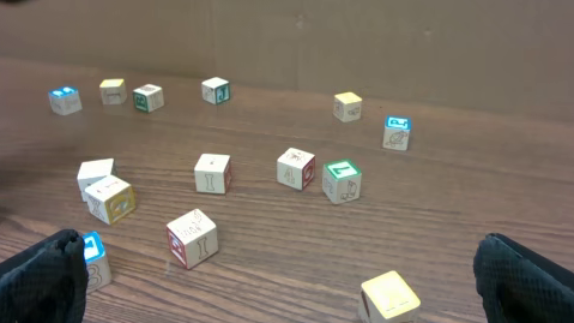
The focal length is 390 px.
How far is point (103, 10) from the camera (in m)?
0.697
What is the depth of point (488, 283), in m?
0.090
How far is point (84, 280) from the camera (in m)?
0.094
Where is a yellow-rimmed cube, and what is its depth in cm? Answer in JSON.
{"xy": [387, 306], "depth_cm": 25.1}
